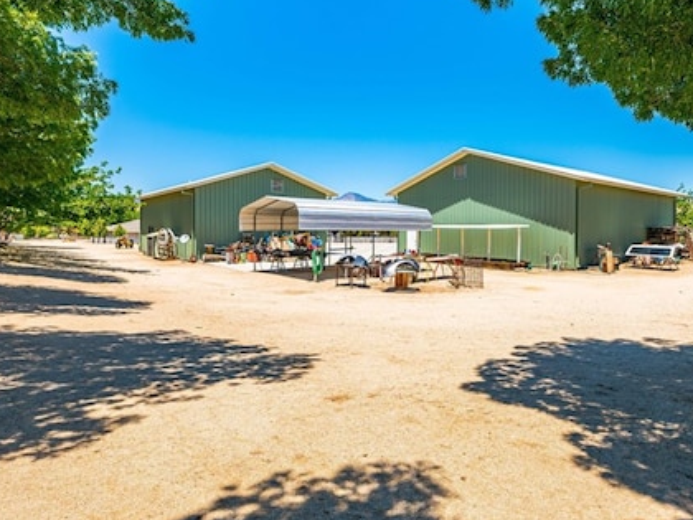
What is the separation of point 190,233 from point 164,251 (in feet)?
8.11

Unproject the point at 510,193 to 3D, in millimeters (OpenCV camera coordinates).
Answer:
(8316, -3367, 24696)

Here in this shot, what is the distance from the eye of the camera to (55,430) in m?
4.69

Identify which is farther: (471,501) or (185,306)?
(185,306)

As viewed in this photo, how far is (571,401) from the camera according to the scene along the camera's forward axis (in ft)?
18.2

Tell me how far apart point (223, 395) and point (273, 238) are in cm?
2188

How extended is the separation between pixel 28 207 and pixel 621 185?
92.4 ft

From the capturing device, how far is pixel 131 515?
3292 mm

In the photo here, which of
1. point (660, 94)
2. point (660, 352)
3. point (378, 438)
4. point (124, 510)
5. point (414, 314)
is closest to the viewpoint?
point (124, 510)

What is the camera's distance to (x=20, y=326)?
952 cm

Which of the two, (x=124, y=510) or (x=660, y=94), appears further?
(x=660, y=94)

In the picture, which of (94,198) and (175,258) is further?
(94,198)

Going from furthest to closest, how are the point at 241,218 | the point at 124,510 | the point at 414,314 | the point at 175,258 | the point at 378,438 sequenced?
the point at 175,258, the point at 241,218, the point at 414,314, the point at 378,438, the point at 124,510

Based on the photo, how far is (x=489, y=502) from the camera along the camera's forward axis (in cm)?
345

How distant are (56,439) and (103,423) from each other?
0.46 m

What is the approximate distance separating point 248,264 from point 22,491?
22480 mm

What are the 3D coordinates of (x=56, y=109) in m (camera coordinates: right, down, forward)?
(-4.19, -2.19, 7.19)

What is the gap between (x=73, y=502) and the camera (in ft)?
11.3

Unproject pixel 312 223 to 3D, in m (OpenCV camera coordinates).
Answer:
(-1.30, -1.44, 19.28)

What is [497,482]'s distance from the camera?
12.2ft

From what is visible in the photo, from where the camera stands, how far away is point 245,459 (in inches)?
162

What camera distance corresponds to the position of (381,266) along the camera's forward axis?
18.7m

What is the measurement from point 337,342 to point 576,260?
17860mm
